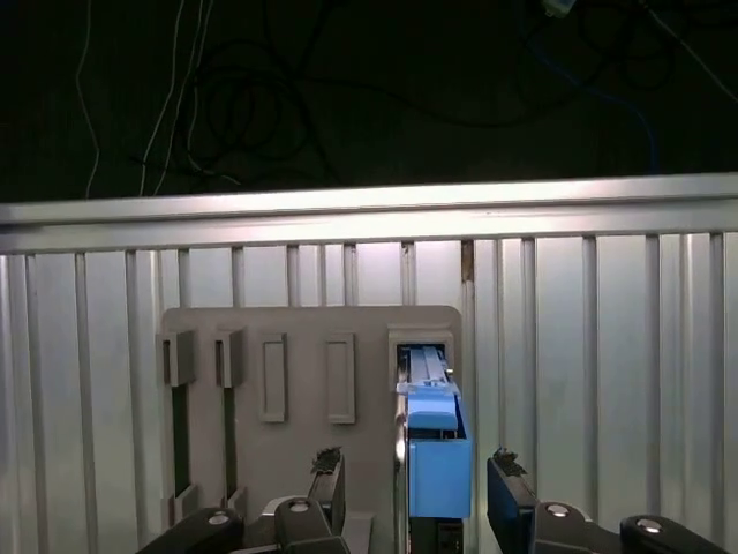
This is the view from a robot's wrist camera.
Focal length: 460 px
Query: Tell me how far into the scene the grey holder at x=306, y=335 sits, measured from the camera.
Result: 12.1 inches
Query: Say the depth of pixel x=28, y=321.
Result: 13.1 inches
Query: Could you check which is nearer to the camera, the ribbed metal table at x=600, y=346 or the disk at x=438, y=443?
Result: the disk
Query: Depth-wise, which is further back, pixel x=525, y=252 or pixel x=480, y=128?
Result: pixel x=480, y=128
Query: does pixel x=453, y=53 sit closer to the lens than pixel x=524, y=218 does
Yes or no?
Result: no
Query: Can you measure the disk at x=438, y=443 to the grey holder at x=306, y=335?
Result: 6.6 inches
